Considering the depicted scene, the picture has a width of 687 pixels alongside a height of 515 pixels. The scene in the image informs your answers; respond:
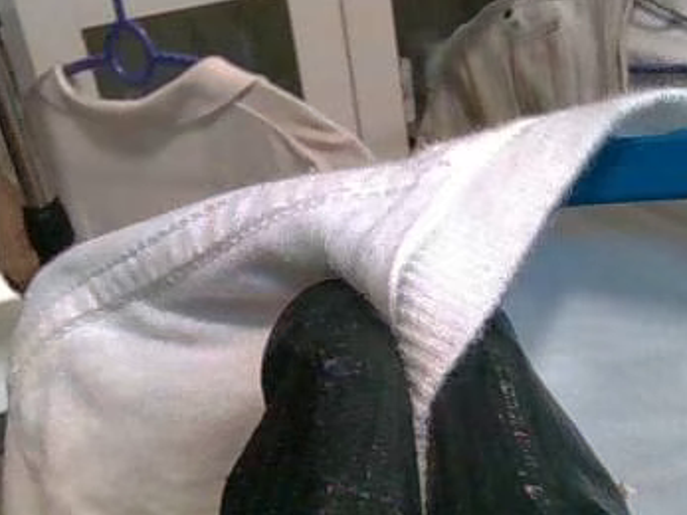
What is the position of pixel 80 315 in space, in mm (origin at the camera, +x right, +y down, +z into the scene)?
(-43, 10, 130)

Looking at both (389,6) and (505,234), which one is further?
(389,6)

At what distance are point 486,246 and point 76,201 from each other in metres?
0.520

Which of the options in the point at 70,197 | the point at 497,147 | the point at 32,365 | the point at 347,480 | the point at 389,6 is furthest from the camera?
the point at 389,6

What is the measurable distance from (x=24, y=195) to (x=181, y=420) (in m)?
0.456

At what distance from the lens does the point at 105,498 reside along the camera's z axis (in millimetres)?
123

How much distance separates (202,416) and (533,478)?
66 millimetres

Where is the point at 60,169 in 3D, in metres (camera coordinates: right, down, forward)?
(-0.195, -0.061, 0.548)

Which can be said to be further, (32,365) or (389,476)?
(32,365)

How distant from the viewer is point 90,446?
0.411ft

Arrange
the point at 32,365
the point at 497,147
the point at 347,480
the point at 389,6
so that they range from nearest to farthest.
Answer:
the point at 347,480 < the point at 497,147 < the point at 32,365 < the point at 389,6

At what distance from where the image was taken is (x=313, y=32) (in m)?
0.912

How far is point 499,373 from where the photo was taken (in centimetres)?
7.0

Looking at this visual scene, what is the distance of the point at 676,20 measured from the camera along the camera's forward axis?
59.0 centimetres

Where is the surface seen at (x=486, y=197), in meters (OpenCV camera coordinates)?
(0.015, -0.006, 0.086)

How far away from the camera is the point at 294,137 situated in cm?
47.4

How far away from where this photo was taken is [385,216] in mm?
86

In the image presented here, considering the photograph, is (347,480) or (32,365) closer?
(347,480)

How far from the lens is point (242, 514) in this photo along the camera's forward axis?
6.4 cm

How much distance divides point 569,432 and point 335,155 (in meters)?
0.410

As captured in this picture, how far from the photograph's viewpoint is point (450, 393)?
70 millimetres
